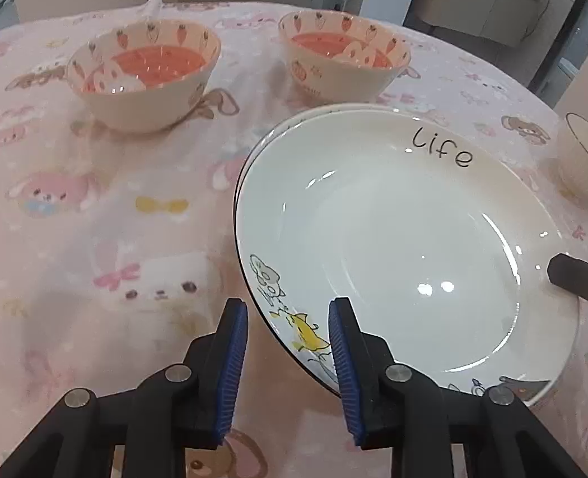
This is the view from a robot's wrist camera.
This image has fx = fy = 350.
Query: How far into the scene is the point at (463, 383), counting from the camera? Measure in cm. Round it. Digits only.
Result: 14
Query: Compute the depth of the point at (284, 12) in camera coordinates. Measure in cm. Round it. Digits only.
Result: 40
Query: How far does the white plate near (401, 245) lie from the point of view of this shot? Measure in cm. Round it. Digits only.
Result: 20
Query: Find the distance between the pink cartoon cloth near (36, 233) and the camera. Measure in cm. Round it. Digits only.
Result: 18
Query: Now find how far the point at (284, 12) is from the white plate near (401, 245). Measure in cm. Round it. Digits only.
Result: 39
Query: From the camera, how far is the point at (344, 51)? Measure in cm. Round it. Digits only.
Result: 32
